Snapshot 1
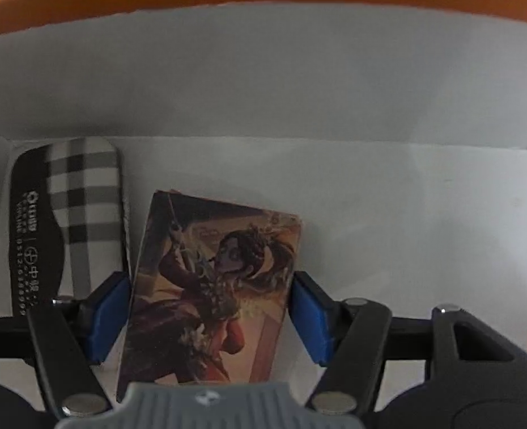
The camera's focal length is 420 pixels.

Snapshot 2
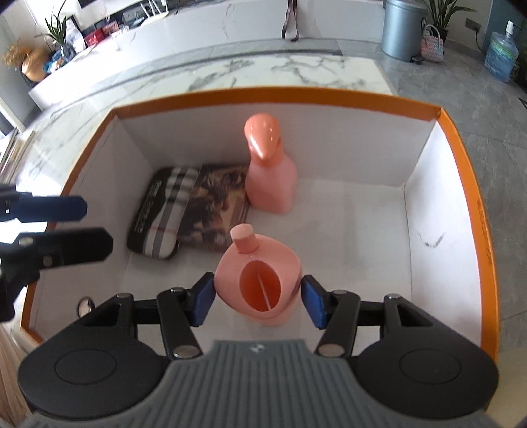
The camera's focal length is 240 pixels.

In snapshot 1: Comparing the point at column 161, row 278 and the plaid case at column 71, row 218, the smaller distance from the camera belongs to the point at column 161, row 278.
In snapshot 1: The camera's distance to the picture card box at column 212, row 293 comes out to 13.1 cm.
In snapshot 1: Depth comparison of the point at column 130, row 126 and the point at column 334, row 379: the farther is the point at column 130, row 126.
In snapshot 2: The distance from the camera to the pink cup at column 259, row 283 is 12.7 cm.
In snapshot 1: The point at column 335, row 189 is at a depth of 18.2 cm.
